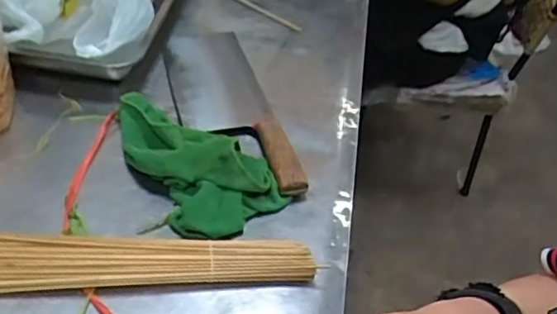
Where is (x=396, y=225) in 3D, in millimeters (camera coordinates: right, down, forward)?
(318, 184, 1569)

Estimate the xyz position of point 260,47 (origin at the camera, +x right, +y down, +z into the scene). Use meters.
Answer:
(-0.025, -0.154, 0.818)

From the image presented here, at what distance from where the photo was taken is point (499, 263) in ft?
4.790

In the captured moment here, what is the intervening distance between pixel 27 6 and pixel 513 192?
124.5 cm

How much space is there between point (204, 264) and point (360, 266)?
856 mm

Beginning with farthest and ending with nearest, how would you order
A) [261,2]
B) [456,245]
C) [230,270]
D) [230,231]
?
1. [456,245]
2. [261,2]
3. [230,231]
4. [230,270]

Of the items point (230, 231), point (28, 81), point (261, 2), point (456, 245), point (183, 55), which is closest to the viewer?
point (230, 231)

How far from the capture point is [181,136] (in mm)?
646

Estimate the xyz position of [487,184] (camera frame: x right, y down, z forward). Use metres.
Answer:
(0.547, 0.072, 1.518)

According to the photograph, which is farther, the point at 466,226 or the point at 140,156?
the point at 466,226

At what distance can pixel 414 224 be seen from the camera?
1576mm

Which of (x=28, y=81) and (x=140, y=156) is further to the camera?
(x=28, y=81)

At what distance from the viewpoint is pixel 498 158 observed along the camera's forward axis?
5.079ft

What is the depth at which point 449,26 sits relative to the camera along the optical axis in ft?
3.776

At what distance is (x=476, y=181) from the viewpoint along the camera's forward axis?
59.19 inches

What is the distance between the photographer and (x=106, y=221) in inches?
22.69

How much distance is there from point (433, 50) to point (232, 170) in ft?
2.557

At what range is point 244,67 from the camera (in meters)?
0.791

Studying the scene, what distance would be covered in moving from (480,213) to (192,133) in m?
1.006

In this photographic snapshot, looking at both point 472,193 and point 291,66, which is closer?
point 291,66

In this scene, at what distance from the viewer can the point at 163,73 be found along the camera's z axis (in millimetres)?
777

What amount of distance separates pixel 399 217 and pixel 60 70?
107.3 cm

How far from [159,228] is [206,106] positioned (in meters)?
0.192
